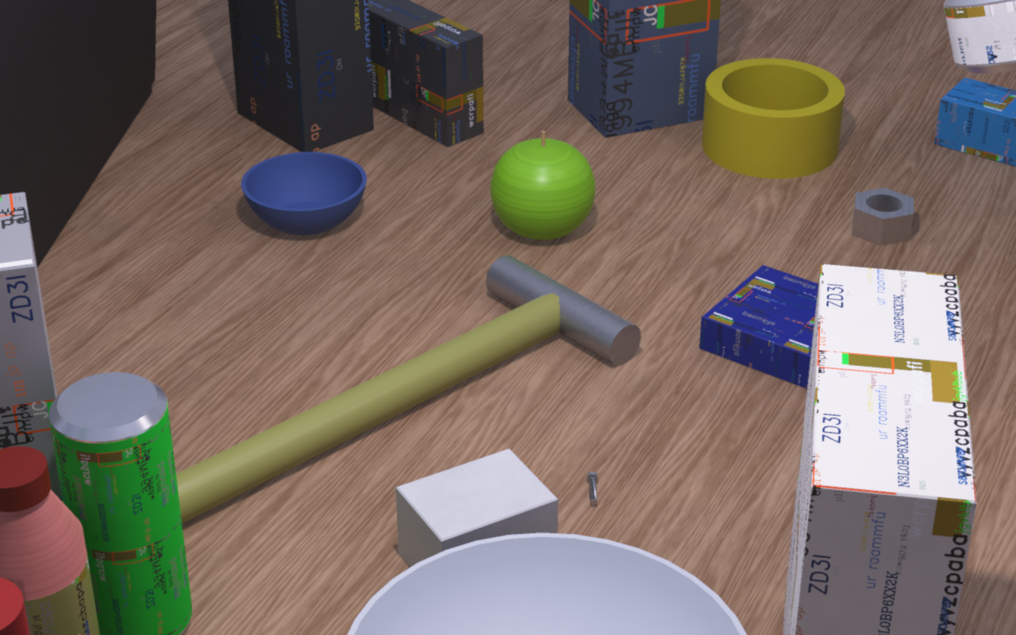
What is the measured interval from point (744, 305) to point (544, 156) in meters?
0.174

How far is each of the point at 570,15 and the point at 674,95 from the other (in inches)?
3.87

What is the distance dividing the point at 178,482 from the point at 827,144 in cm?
56.4

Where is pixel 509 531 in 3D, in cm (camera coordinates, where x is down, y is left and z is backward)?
(10.6, -0.1, -91.0)

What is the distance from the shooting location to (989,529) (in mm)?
966

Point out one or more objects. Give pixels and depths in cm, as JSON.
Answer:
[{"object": "nut", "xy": [883, 216], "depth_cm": 120.9}]

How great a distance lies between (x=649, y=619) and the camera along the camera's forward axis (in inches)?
34.26

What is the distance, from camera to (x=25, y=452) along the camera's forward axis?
0.799 m

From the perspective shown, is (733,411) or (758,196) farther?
(758,196)

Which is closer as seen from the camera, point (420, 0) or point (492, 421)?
point (492, 421)

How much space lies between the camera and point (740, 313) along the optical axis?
1101 mm

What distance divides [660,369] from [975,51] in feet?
1.151

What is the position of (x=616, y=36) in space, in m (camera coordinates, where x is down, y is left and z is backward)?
(-0.201, -0.077, -1.308)

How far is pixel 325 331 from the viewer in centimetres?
112.8

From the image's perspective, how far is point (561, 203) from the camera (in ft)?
3.889

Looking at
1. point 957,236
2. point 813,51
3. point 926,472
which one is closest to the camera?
point 926,472

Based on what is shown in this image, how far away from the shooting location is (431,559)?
34.33 inches

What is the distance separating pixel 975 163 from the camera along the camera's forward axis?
1317 millimetres
